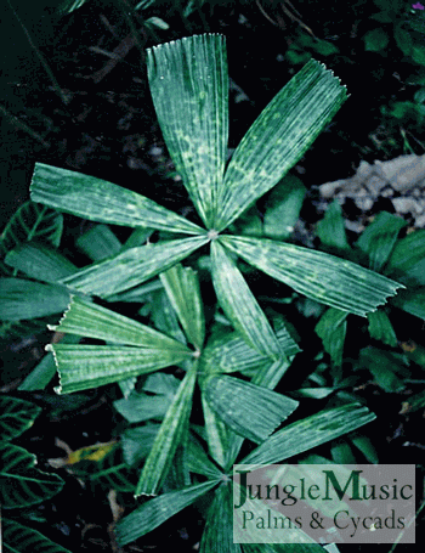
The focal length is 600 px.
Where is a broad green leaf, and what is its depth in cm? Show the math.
Location: (193, 112)
Opposite edges: (183, 39), (208, 226)
Size in the image = sqrt((208 - 183)**2 + (226 - 39)**2) = 189 px
Physical size ~ 24.6 cm
Depth = focal length * physical size / size in the image = 600 * 24.6 / 189 = 78.1 cm
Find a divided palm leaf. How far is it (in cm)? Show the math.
Location: (217, 191)
Opposite edges: (148, 74), (363, 315)
Size in the image = sqrt((363 - 148)**2 + (315 - 74)**2) = 323 px
Physical size ~ 42.7 cm
Depth = focal length * physical size / size in the image = 600 * 42.7 / 323 = 79.3 cm
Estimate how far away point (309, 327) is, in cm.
103.3
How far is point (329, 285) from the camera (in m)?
0.797
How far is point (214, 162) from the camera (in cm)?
80.1
